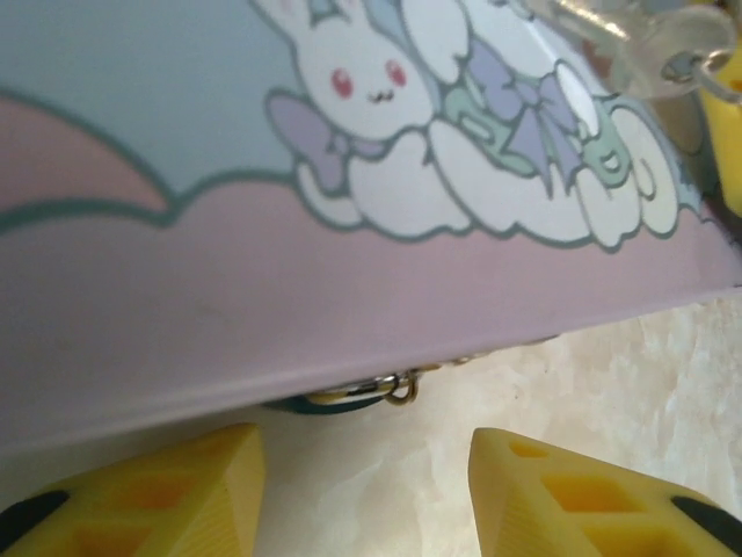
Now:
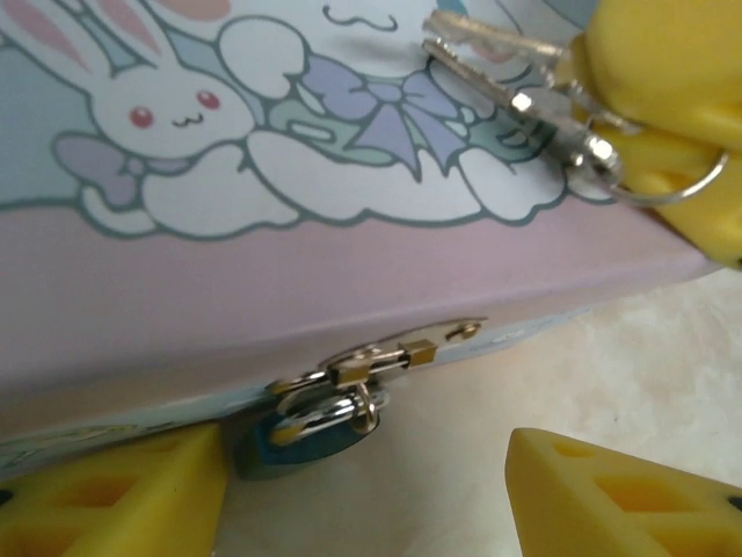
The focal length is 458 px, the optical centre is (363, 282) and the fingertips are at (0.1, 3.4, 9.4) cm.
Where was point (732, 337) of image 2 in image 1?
[645, 339]
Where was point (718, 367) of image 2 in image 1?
[629, 357]
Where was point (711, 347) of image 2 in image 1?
[628, 341]
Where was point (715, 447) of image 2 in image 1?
[611, 417]
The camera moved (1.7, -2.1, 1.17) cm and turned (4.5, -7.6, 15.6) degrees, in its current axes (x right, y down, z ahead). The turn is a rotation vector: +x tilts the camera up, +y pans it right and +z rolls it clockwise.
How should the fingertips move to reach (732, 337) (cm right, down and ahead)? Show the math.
Match in image 1: (645, 339)
Lens distortion: small
Corrected for the turn = (645, 339) rotated by (-4.5, 7.6, -15.6) degrees = (749, 287)
Disparity in y = 287 - 337 = -50 px
Pixels from centre = 287 - 282 = 5 px
Depth = (focal length * move down - pixels from centre * move ahead) / disparity = (458 * (-2.1) - 5 * 1.17) / (-50) = (-961.8 - 5.85) / (-50) = -967.65 / (-50) = 19.4 cm
Right of the camera ~ 15.9 cm
Down from the camera ~ 2.4 cm
From the fingertips = (right, down, depth) - fingertips = (15.9, 2.4, 19.4) - (0.1, 3.4, 9.4) = (15.8, -1.0, 10.0) cm
Between the fingers? no
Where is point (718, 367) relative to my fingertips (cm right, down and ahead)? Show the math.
Match in image 1: (629, 357)
Lens distortion: small
Corrected for the turn = (629, 357) rotated by (-4.5, 7.6, -15.6) degrees = (738, 311)
Disparity in y = 311 - 367 = -56 px
Pixels from centre = 311 - 282 = 29 px
Depth = (focal length * move down - pixels from centre * move ahead) / disparity = (458 * (-2.1) - 29 * 1.17) / (-56) = (-961.8 - 33.93) / (-56) = -995.73 / (-56) = 17.8 cm
Right of the camera ~ 14.0 cm
Down from the camera ~ 3.3 cm
From the fingertips = (right, down, depth) - fingertips = (14.0, 3.3, 17.8) - (0.1, 3.4, 9.4) = (13.9, -0.1, 8.4) cm
Between the fingers? no
